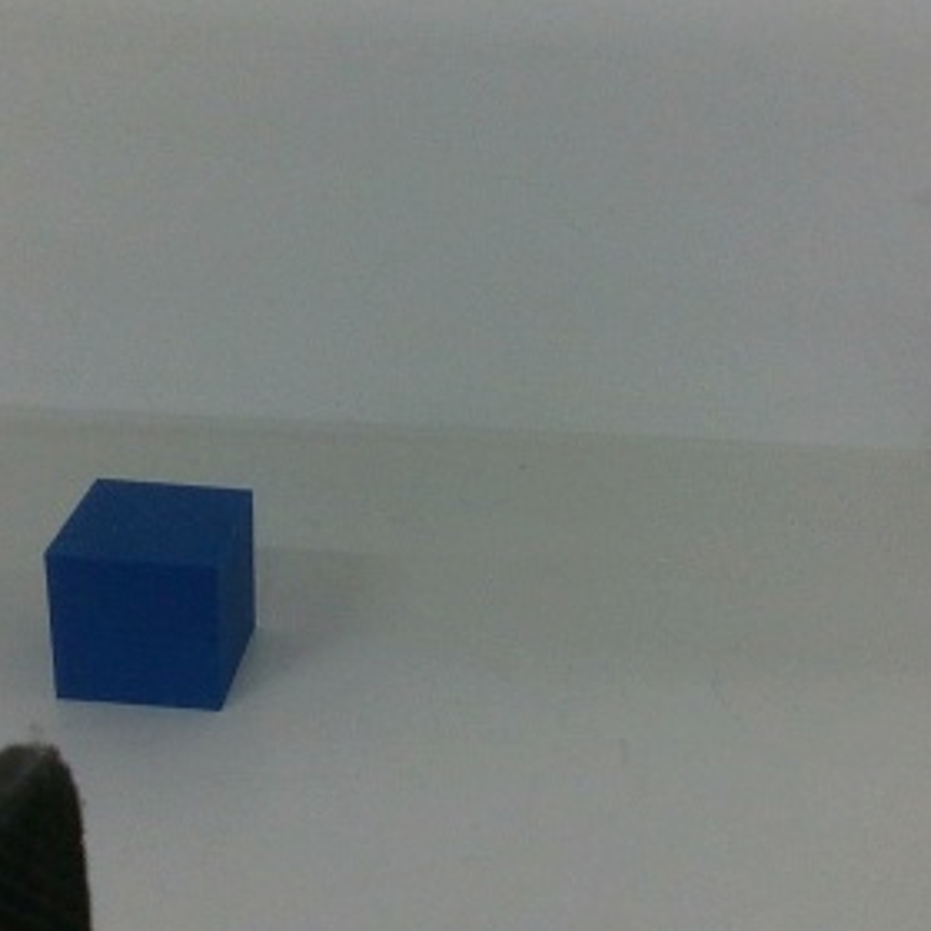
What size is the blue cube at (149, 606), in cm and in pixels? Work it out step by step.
True size ≈ 7.0 cm
Edges: (142, 704), (159, 482)
Apparent size = √((159 − 142)² + (704 − 482)²) = 223 px
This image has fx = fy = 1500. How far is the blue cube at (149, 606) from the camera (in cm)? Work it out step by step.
Depth = focal length × true size ÷ apparent size = 1500 × 7.0 ÷ 223 = 47.1 cm
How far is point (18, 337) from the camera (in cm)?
63.6
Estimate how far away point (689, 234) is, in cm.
61.4
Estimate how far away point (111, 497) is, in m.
0.469
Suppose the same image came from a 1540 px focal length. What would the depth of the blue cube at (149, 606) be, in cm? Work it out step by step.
Depth = focal length × true size ÷ apparent size = 1540 × 7.0 ÷ 223 = 48.3 cm
